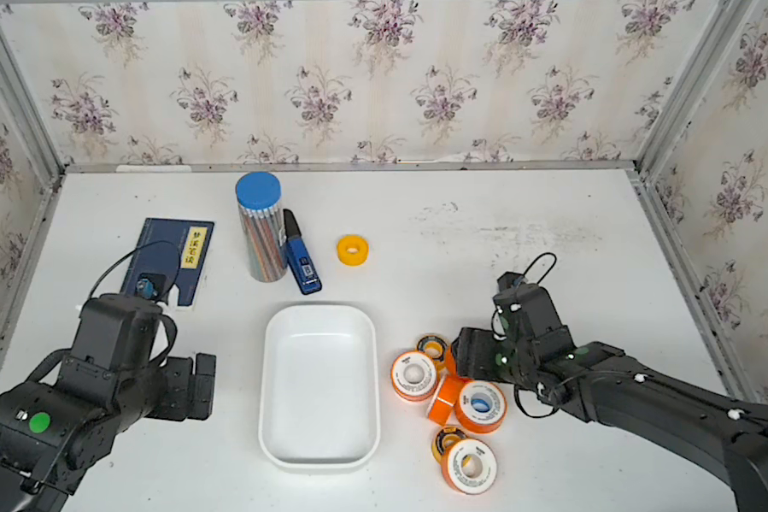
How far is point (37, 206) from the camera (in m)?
1.23
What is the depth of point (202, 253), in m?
1.09
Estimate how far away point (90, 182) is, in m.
1.25
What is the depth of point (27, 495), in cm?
44.1
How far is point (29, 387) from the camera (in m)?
0.49
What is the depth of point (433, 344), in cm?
97.3
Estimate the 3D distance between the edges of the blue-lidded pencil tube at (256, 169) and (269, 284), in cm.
21.3
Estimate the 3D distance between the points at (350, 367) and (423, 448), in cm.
15.8
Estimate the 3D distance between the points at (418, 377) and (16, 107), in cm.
84.4
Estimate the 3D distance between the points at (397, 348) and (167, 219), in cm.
48.8
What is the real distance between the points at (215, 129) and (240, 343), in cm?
43.6
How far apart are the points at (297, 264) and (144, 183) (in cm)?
41.2
